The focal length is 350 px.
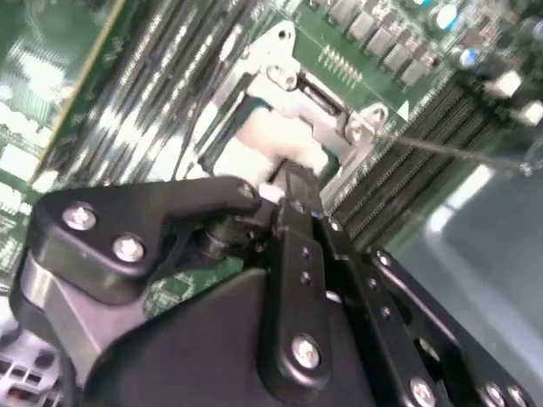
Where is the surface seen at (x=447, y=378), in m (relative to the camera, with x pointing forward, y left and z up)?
(0.093, -0.047, -0.047)

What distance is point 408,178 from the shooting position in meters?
0.180

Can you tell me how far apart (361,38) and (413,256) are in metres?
0.116

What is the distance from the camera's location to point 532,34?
0.501 ft

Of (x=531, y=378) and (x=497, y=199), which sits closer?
(x=531, y=378)

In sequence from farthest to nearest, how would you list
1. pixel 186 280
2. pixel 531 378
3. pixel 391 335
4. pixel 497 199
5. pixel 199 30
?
pixel 186 280 → pixel 497 199 → pixel 199 30 → pixel 531 378 → pixel 391 335

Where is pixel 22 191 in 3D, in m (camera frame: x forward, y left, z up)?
(0.167, 0.121, 0.006)

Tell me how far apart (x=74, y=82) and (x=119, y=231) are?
0.107 meters

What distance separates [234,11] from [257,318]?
121mm

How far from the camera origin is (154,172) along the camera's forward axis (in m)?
0.166

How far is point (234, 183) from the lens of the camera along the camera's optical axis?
0.116 m

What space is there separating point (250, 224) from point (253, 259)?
1.2cm

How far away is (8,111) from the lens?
0.492ft

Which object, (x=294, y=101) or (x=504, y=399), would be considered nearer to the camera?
(x=504, y=399)

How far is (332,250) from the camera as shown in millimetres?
112

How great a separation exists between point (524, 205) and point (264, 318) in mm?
143

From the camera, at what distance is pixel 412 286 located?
113mm

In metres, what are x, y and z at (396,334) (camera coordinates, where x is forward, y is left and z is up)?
(0.081, -0.029, -0.031)

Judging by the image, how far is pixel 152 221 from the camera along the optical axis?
0.082m

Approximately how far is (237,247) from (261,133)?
63 millimetres

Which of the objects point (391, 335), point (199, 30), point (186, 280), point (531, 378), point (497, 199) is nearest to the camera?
point (391, 335)

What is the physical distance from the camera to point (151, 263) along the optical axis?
7.2 centimetres

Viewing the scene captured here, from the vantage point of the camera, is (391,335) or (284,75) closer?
(391,335)
